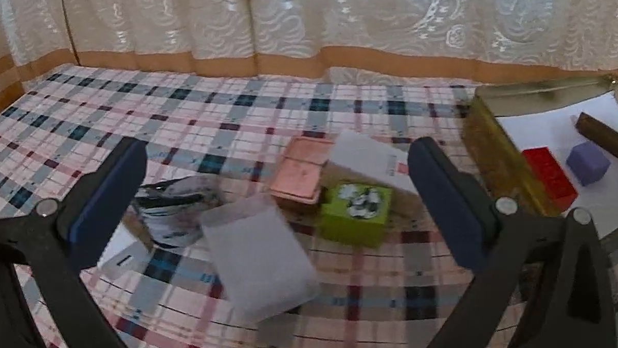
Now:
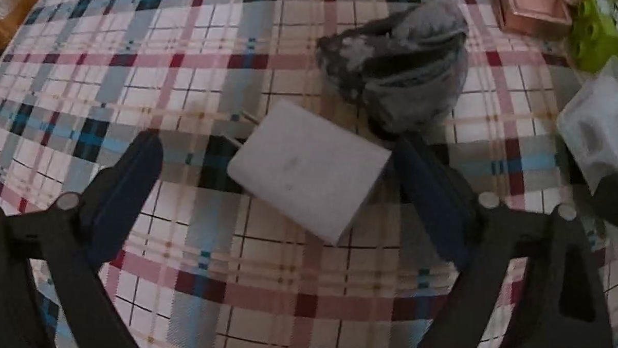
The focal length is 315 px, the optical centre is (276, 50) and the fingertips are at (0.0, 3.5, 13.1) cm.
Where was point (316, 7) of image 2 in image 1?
[155, 166]
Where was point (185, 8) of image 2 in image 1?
[92, 146]
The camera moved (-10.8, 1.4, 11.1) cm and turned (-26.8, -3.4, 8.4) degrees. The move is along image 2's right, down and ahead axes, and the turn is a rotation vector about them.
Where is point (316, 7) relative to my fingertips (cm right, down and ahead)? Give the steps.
Same point in image 1: (155, 166)
Lens distortion: too large to triangulate
Depth by eye ~ 17.3 cm
Right of the camera = (x - centre x) * depth / focal length = (316 - 276) * 17.3 / 315 = 2.2 cm
Down from the camera = (y - centre y) * depth / focal length = (7 - 50) * 17.3 / 315 = -2.4 cm
From the fingertips = (right, down, depth) - fingertips = (2.2, -2.4, 17.3) - (0.0, 3.5, 13.1) = (2.2, -5.9, 4.2) cm
Between the fingers? no
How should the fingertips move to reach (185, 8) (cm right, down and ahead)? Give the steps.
Same point in image 1: (92, 146)
Lens distortion: too large to triangulate
Depth by eye ~ 19.6 cm
Right of the camera ~ -5.9 cm
Down from the camera ~ -2.7 cm
From the fingertips = (right, down, depth) - fingertips = (-5.9, -2.7, 19.6) - (0.0, 3.5, 13.1) = (-5.9, -6.2, 6.5) cm
Between the fingers? no
